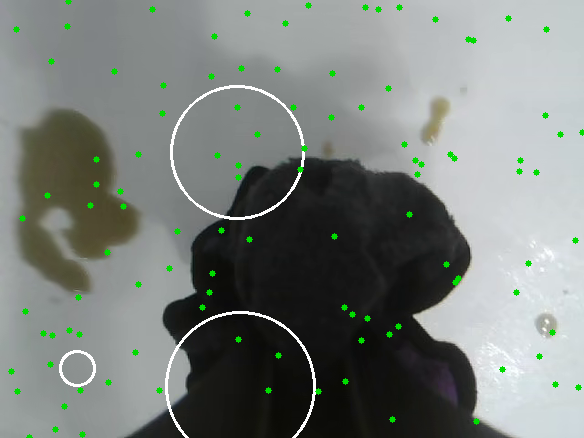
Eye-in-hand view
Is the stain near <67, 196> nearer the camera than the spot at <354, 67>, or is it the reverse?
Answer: spot at <354, 67>
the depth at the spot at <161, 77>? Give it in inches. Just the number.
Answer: 7.0
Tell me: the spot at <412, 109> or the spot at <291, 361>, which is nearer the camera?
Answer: spot at <291, 361>
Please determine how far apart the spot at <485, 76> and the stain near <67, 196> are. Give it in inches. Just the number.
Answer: 6.7
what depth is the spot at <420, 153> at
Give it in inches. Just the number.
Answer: 6.8
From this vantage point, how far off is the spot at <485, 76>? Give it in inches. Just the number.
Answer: 6.5
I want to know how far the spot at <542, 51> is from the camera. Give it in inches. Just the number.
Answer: 6.3
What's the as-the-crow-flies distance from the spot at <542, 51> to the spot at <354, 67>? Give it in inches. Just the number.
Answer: 2.5
